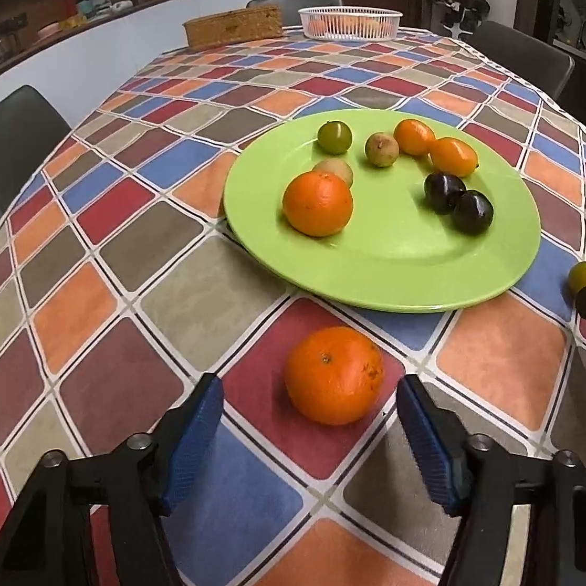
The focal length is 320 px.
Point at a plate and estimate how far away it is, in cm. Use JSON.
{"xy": [392, 275], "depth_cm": 15.9}
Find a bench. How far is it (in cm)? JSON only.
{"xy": [94, 72], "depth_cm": 94.4}
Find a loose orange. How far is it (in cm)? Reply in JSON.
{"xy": [334, 375], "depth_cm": 11.5}
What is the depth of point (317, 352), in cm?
12.1
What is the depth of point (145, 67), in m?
0.620
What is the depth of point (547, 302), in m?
0.160
